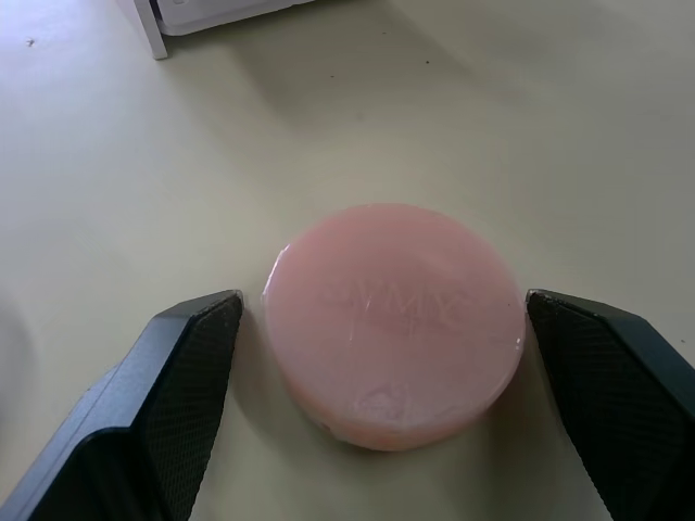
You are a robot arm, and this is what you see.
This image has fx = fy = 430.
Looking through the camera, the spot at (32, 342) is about 99 millimeters away.
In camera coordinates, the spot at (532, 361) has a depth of 95 millimeters.
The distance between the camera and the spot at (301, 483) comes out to 81 millimeters.
